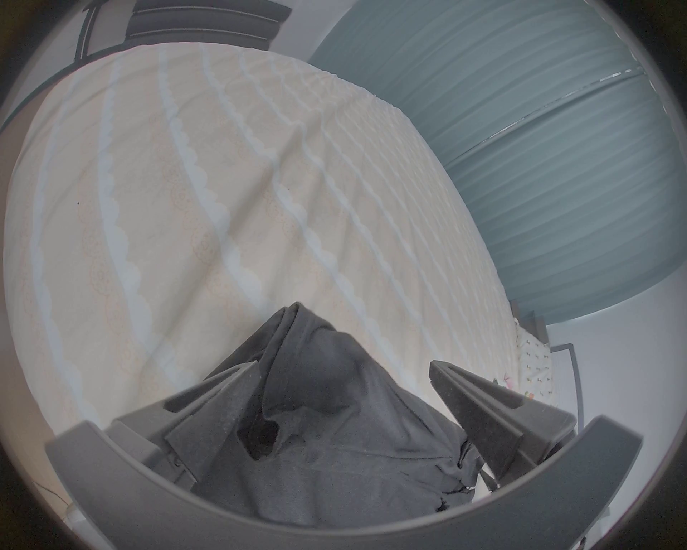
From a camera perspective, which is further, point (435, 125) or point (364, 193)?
point (435, 125)

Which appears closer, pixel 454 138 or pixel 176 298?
pixel 176 298

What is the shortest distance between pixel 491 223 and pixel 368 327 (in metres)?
1.558

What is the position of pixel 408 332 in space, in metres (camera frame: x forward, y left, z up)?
(0.230, -0.085, -0.075)

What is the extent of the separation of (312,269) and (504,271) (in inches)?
69.77

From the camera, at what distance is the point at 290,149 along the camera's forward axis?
19.0 centimetres

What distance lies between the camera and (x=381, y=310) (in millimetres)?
211

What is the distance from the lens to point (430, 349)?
0.823ft

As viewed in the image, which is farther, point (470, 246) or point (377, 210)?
point (470, 246)

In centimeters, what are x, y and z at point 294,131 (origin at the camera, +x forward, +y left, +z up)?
(19.5, 6.1, 18.1)

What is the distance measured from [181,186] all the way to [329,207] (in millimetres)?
150

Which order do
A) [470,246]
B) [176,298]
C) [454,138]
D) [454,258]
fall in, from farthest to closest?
[454,138]
[470,246]
[454,258]
[176,298]

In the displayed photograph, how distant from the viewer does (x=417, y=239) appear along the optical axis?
322 mm

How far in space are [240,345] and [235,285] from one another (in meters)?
0.043

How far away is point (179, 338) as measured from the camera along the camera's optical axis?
91 millimetres

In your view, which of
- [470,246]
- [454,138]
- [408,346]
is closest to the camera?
[408,346]

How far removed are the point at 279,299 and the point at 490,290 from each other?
0.827 m

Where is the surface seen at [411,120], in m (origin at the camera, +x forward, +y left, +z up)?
(1.145, -0.537, 1.221)

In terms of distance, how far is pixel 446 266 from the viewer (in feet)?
1.241

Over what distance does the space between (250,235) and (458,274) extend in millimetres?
461

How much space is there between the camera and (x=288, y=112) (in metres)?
0.226

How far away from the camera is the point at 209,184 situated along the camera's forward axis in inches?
4.99

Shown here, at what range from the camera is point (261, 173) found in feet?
0.492
